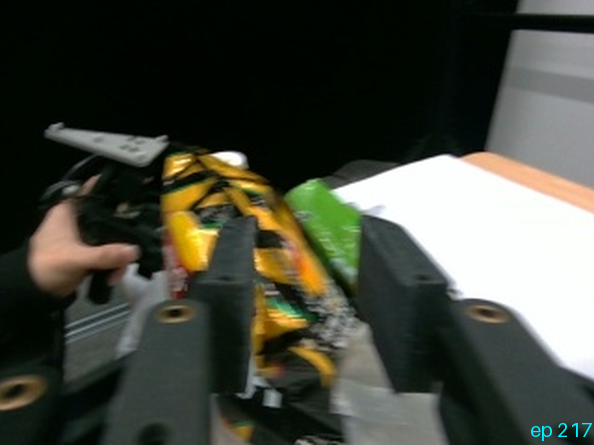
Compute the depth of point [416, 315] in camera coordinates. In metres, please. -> 0.076
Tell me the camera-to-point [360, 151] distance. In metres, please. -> 1.633
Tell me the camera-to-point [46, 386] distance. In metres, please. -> 0.055
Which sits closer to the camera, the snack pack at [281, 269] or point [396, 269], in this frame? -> point [396, 269]
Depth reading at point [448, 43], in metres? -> 1.388
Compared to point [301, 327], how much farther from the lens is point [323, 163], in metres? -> 1.412
